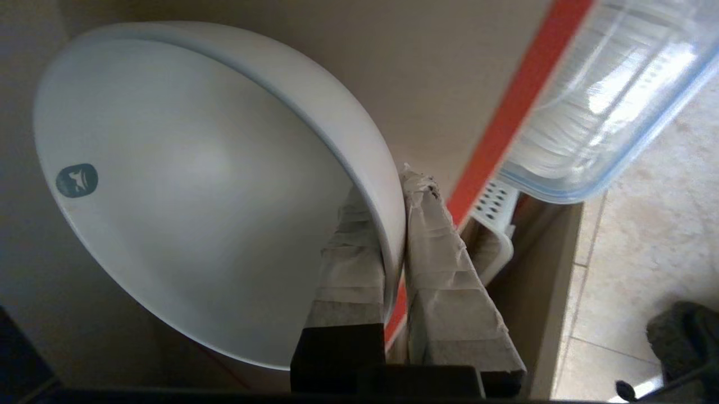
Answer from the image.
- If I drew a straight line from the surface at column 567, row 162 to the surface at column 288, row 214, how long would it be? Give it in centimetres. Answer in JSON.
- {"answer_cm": 25.4}
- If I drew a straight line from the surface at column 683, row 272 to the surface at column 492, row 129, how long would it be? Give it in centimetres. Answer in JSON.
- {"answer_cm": 66.6}
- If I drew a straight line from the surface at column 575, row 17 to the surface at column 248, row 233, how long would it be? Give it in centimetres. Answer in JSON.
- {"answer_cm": 13.9}
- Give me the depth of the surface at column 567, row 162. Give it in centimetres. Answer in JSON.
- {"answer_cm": 30.4}
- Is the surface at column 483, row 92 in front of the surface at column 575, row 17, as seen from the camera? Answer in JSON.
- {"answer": false}
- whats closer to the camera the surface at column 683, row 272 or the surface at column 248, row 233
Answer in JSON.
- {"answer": "surface at column 248, row 233"}
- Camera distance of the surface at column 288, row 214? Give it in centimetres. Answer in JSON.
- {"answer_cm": 16.0}
